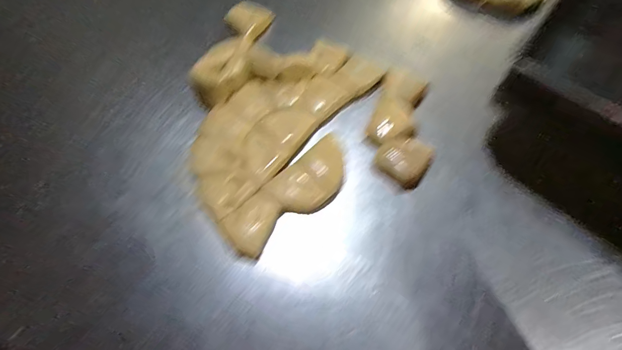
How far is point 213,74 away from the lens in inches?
17.05

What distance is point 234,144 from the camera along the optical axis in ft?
1.36

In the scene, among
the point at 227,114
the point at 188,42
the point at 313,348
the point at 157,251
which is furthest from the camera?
the point at 188,42

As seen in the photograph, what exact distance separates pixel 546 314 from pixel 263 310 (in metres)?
0.27

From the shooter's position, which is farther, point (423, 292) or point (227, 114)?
point (227, 114)

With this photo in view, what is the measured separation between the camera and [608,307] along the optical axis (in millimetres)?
342

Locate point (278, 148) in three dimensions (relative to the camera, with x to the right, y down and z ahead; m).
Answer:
(-0.038, -0.030, 0.418)

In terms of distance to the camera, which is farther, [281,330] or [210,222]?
[210,222]

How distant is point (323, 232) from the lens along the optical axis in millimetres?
383

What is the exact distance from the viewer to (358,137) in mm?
428

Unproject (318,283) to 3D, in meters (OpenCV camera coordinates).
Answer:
(0.008, 0.108, 0.362)

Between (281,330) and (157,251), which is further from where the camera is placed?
(157,251)

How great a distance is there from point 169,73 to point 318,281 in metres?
0.38

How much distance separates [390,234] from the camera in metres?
0.38

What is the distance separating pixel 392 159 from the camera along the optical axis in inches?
15.92

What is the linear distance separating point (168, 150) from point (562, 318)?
0.45m

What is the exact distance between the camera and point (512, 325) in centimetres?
34.1

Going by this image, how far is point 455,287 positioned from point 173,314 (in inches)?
10.87

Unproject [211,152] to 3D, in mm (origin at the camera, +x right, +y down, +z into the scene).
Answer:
(-113, -25, 414)

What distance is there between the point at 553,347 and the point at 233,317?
11.69 inches

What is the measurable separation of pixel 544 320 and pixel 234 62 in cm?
43.0

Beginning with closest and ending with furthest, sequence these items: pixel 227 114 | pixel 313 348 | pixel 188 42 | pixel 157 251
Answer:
pixel 313 348, pixel 157 251, pixel 227 114, pixel 188 42

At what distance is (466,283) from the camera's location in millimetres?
358
